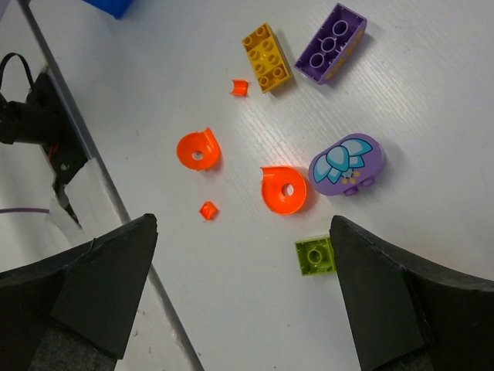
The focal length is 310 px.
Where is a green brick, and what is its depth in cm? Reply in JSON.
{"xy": [316, 254], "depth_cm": 28.0}
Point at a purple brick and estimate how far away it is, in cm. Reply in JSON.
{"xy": [340, 34], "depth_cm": 25.9}
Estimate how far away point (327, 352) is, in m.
0.29
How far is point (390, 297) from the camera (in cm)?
8.4
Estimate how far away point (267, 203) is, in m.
0.30
